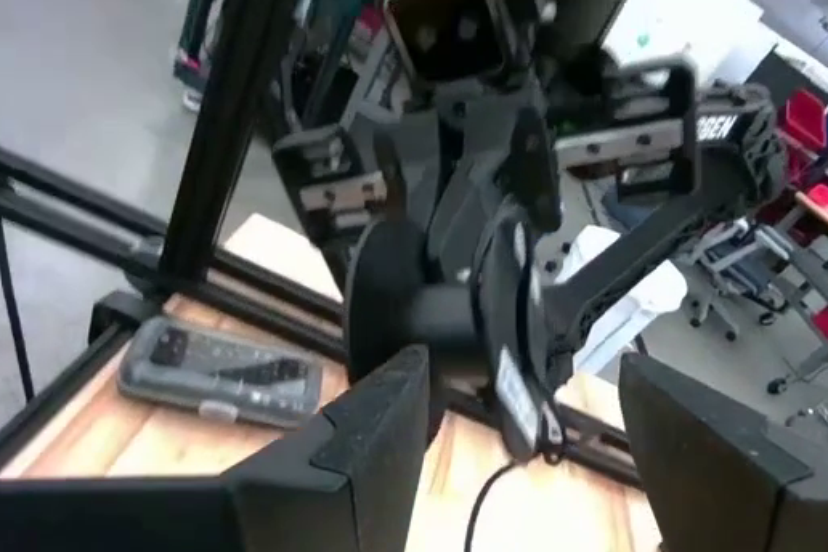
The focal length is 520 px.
<question>Distance, please: fingertips to the short black cylinder near (445, 304). I need it in metres.</question>
<answer>0.048 meters</answer>
